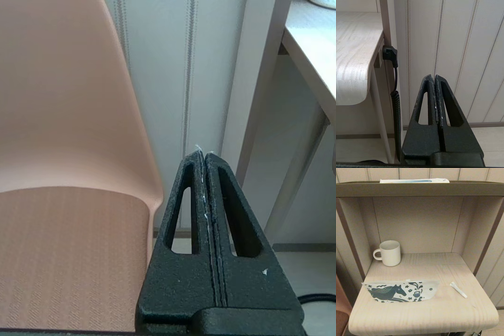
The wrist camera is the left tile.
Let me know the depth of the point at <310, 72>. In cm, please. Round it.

Maybe 28 cm.

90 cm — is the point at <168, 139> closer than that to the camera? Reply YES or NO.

YES

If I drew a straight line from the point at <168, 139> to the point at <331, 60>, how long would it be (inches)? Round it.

Around 18 in, point to point.

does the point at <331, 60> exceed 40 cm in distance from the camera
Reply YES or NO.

NO

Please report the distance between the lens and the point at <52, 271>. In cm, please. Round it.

It's roughly 44 cm from the lens.

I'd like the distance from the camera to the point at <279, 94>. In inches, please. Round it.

Depth: 25 in.

